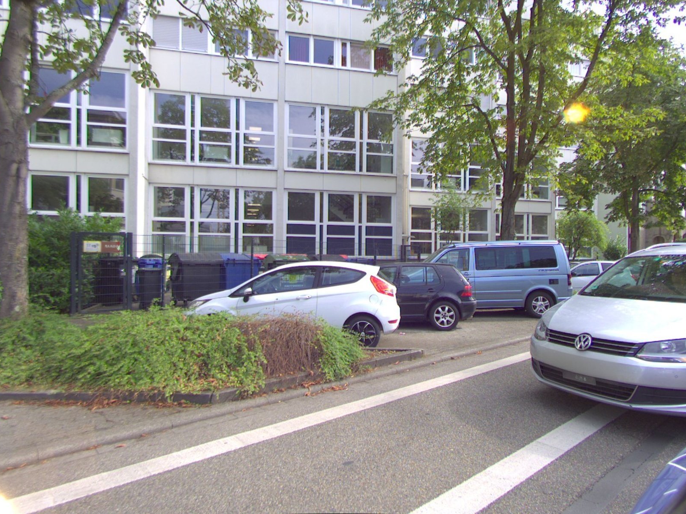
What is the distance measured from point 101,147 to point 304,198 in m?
10.3

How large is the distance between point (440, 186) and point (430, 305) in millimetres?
16220

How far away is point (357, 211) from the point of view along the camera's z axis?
23.7 meters

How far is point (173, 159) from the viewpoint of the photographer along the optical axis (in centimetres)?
1767

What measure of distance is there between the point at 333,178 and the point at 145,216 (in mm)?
7902

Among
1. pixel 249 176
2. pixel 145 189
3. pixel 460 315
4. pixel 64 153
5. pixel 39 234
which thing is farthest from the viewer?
pixel 249 176

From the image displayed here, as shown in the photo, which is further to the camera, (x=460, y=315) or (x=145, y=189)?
(x=145, y=189)

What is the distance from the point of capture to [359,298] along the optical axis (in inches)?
275

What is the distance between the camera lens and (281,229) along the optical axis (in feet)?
60.2

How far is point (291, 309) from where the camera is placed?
7030 millimetres

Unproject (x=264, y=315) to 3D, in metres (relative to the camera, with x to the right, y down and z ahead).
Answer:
(-1.29, 0.94, 7.05)

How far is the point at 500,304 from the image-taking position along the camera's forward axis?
11.0 m

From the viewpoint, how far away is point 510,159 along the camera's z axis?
1386 cm

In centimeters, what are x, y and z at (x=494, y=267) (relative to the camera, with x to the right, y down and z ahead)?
(393, 26, 1107)

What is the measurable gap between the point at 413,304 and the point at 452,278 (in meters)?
0.99

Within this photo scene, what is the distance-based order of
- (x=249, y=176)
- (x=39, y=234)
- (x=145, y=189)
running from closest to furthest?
(x=39, y=234), (x=145, y=189), (x=249, y=176)

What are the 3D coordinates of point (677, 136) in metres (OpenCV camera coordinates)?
(16.40, -5.69, 20.90)

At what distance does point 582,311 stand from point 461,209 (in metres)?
16.9

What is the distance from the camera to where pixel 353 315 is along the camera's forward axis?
282 inches

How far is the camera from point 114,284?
10126mm

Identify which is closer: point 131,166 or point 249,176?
point 131,166

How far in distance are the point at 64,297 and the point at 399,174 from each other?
1408cm

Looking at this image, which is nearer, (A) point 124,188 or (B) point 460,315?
(B) point 460,315
